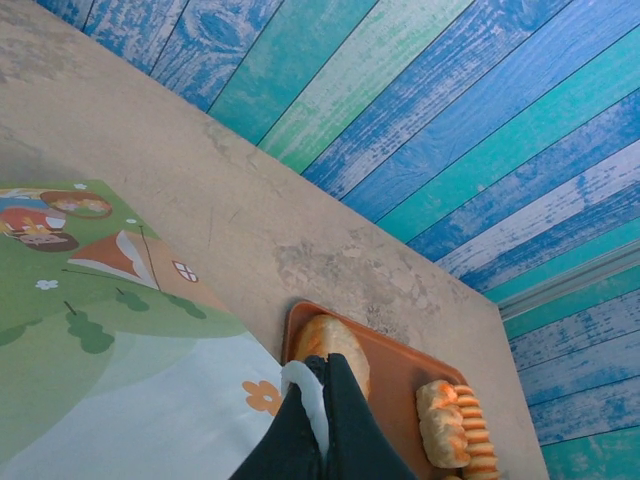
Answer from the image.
From where the picture was taken, the point at (298, 295) is about 52.8 centimeters away.
The point at (159, 225) lies at roughly 43.9 centimeters from the camera.
Of the point at (495, 316) and the point at (532, 159), the shallower in depth is the point at (532, 159).
The estimated depth of the point at (578, 288) from the camera is 87.9 centimeters.
